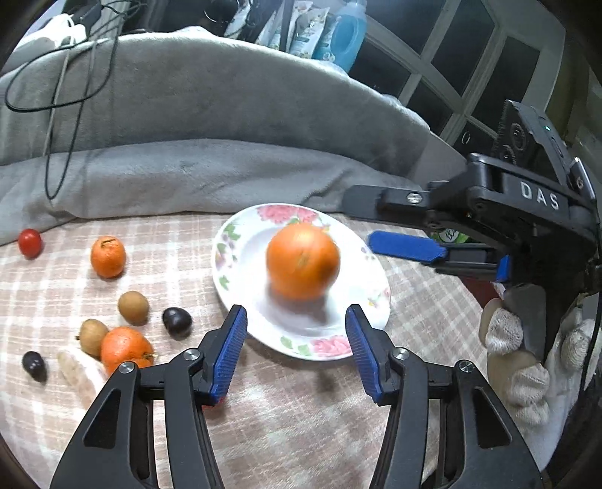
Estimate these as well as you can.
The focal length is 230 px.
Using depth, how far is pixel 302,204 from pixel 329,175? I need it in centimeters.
Roughly 6.2 centimeters
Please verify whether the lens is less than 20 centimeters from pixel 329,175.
No
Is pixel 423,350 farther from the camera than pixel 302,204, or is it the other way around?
Pixel 302,204
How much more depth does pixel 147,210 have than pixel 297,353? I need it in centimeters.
Roughly 6.7 centimeters
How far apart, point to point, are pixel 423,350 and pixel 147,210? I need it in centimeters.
Roughly 35.5 centimeters
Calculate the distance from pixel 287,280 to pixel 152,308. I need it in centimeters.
Roughly 11.7 centimeters
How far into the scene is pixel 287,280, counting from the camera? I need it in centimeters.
Roughly 16.3 centimeters
